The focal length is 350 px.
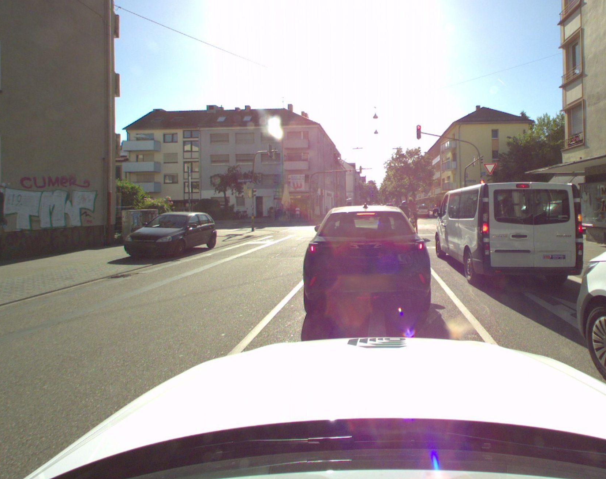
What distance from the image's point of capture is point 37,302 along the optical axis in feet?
24.1

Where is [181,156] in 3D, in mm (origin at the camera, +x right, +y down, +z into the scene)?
(-15736, -11160, 50986)

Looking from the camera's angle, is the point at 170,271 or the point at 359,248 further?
the point at 170,271

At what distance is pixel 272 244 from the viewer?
15288mm

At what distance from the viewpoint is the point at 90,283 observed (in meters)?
8.97

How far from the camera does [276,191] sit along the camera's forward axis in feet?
151

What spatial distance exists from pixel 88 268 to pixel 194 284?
4365 millimetres

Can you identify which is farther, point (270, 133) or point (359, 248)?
point (270, 133)

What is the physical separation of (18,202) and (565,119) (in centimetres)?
1998

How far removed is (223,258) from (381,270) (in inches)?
314

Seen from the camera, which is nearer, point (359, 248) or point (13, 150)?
point (359, 248)

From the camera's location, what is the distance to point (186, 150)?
2045 inches

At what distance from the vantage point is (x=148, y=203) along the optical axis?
19172mm

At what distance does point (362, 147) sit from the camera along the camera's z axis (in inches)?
1784

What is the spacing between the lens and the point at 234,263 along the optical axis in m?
10.6

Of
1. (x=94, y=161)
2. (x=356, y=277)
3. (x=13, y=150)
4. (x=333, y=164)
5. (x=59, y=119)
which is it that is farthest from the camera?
(x=333, y=164)

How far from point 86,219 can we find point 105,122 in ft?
13.0

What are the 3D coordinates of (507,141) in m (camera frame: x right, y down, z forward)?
(26.72, -12.57, 41.25)

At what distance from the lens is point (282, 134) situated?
1872 inches

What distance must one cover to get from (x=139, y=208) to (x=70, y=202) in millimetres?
4403

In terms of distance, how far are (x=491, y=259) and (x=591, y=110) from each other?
10499 millimetres

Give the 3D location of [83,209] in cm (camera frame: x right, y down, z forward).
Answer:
(-795, -121, 1510)

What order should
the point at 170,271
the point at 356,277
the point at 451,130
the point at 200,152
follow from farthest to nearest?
1. the point at 200,152
2. the point at 451,130
3. the point at 170,271
4. the point at 356,277
